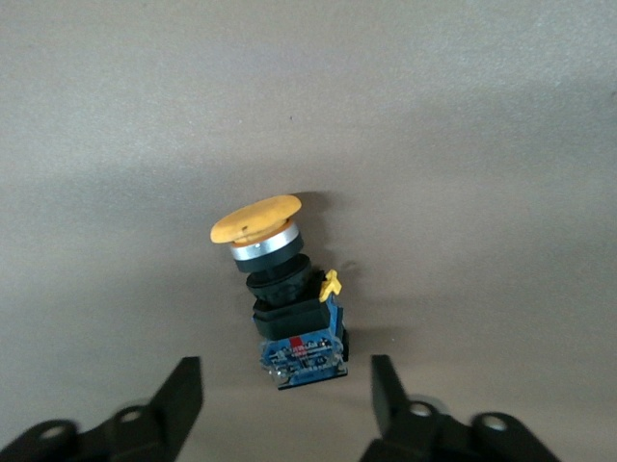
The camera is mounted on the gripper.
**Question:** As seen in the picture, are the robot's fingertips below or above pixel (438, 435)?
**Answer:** above

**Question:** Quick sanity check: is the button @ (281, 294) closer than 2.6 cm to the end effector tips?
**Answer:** no

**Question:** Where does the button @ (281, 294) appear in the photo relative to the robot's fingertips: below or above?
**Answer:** above

